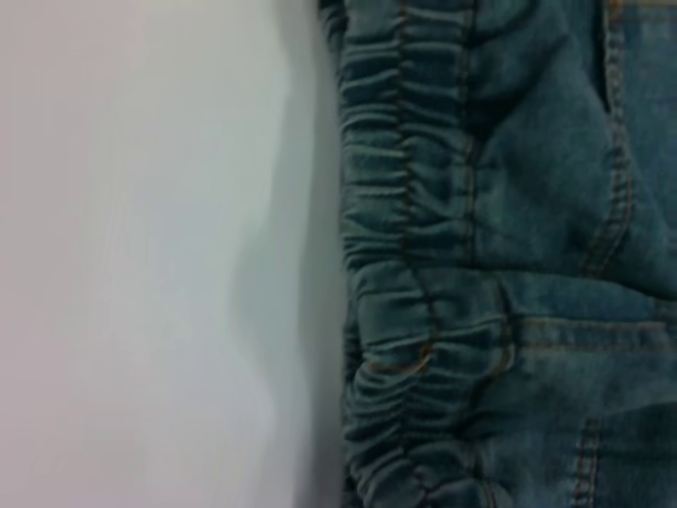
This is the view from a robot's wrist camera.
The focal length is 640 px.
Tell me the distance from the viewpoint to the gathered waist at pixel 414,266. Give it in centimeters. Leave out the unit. 18.7
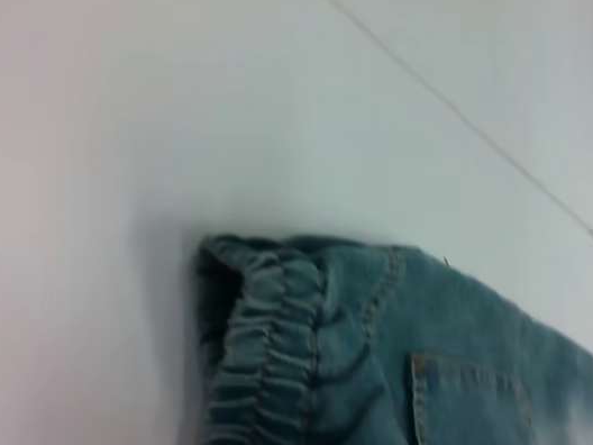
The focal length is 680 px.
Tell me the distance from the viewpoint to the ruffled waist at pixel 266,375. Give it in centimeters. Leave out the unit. 24.9
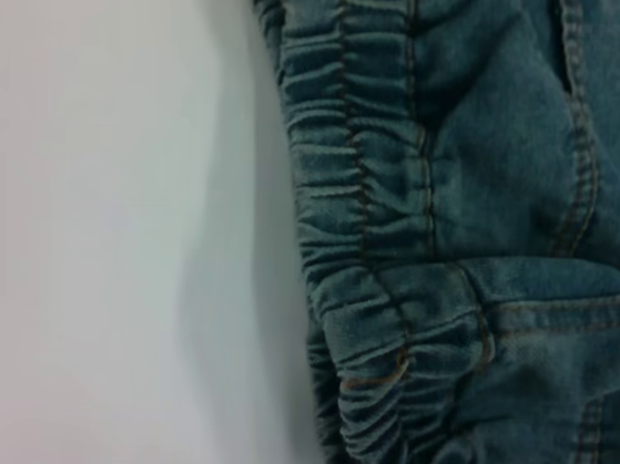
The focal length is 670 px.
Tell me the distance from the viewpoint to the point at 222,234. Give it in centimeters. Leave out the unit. 18.7
